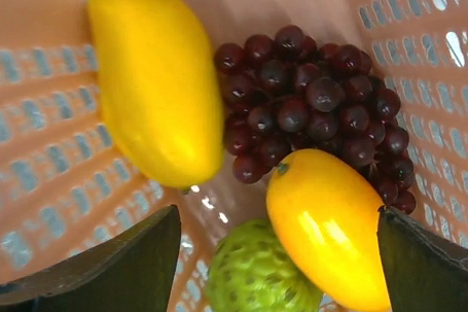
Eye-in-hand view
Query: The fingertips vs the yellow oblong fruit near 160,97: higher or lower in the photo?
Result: lower
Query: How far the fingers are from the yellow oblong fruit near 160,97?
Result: 10.0 cm
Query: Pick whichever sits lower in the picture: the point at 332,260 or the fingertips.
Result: the point at 332,260
